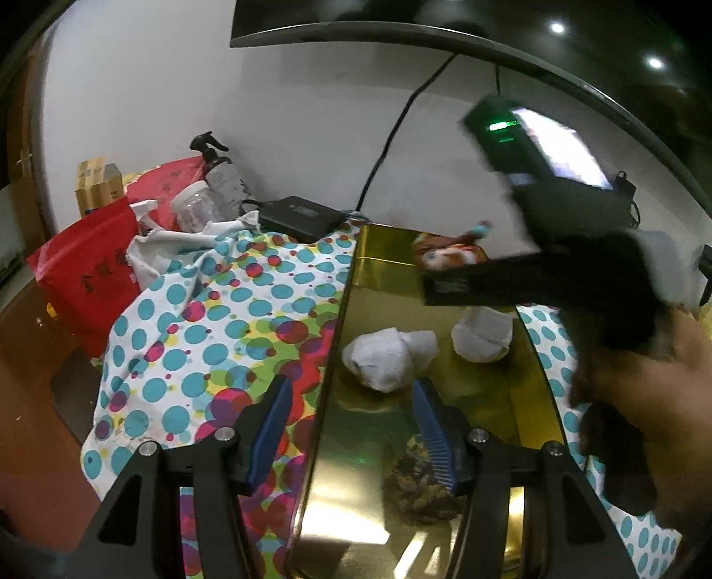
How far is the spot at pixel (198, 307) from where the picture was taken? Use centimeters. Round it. 25 cm
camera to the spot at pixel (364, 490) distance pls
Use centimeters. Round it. 14 cm
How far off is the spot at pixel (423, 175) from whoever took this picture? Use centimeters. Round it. 38 cm
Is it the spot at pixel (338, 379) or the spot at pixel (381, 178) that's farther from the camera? The spot at pixel (381, 178)
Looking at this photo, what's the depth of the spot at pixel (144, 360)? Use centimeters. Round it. 19 cm
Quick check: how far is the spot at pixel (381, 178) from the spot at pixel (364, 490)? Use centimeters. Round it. 41 cm
